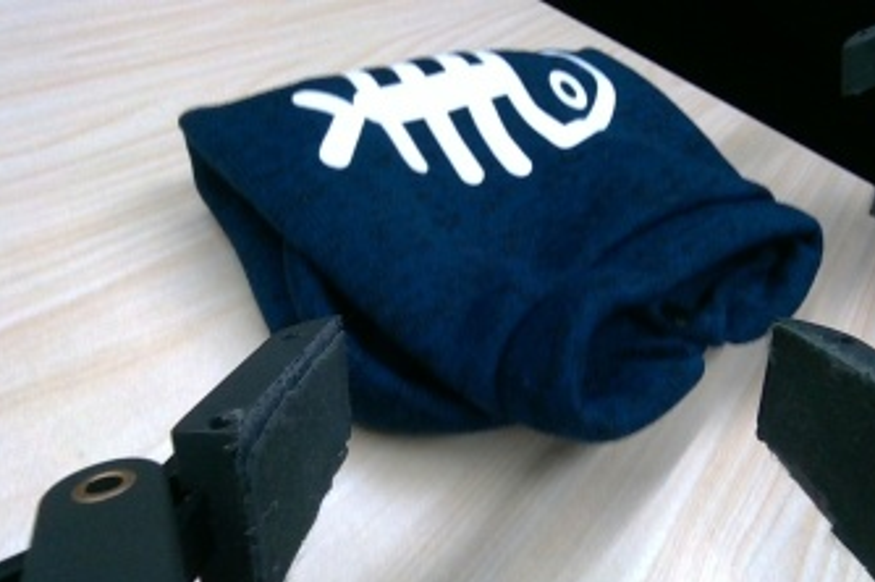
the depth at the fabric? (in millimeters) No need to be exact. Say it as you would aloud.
two hundred millimetres
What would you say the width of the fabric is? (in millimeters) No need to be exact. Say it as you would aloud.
two hundred seventeen millimetres
